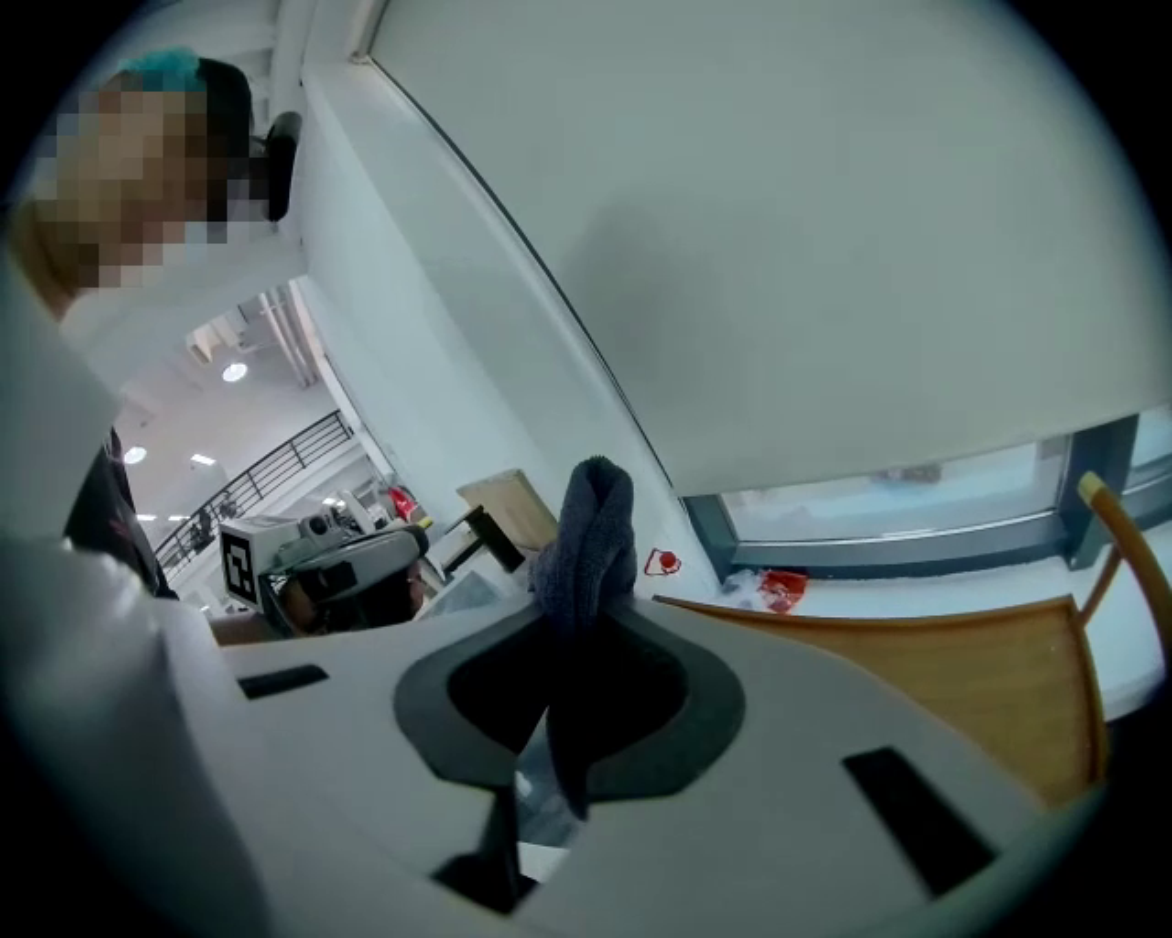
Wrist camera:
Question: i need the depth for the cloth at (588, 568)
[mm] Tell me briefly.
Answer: The cloth at (588, 568) sits 87mm from the camera.

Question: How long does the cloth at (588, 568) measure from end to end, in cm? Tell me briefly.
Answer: At full length, the cloth at (588, 568) measures close to 6.1cm.

